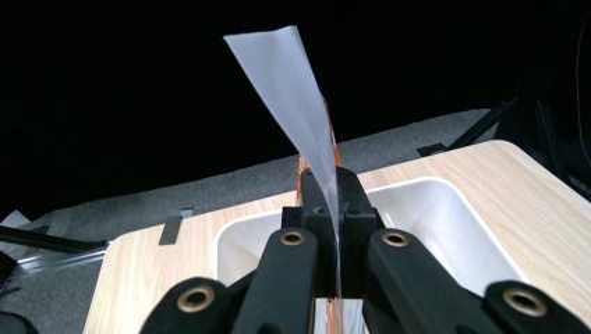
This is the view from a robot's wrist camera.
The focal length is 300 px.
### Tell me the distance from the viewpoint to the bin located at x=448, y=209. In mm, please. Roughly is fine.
roughly 302 millimetres

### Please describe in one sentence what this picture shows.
A black gripper holds a thin, translucent whitish item with some orange on it above a white container set in a light wood-grain surface.

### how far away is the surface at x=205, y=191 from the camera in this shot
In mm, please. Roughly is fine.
roughly 1356 millimetres

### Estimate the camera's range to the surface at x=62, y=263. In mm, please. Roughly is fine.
roughly 1197 millimetres

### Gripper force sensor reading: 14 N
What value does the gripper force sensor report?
14 N

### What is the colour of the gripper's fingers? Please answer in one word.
Black

